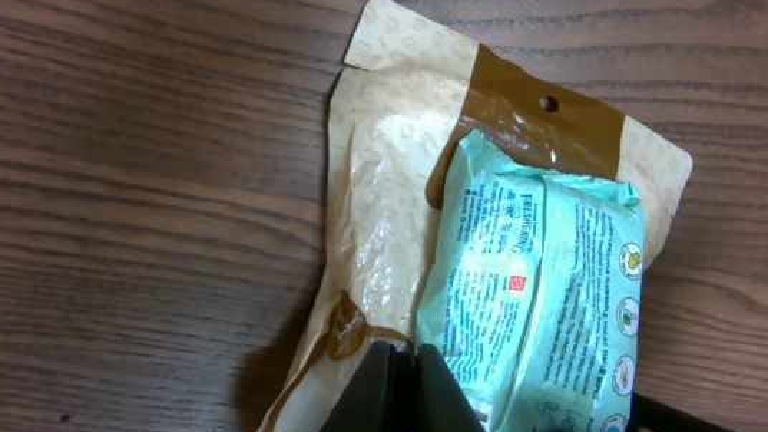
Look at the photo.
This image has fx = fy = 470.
In the gripper frame, the tan pouch's up/down displacement from the approach line is 3.7 cm up.
The teal packet is located 7.3 cm from the end effector's fingertips.
Counting only the direction the gripper points, the tan pouch is ahead of the jaw tips by 9.0 cm.
To grasp the tan pouch, the jaws have to slide right.
